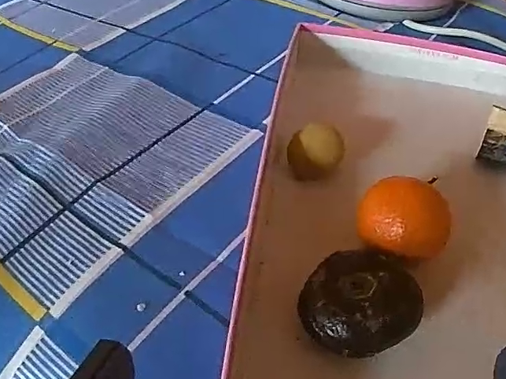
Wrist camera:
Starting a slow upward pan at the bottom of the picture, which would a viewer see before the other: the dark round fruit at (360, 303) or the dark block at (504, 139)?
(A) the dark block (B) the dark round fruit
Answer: B
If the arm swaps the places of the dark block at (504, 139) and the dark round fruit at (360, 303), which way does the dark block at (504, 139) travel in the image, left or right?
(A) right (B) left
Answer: B
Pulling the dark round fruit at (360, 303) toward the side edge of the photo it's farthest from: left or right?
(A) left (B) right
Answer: A
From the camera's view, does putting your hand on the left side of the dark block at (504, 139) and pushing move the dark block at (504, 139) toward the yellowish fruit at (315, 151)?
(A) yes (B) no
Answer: B
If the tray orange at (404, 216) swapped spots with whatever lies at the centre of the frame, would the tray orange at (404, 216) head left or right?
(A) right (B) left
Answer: B
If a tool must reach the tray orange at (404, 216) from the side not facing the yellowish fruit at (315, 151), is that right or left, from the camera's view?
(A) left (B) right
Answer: B
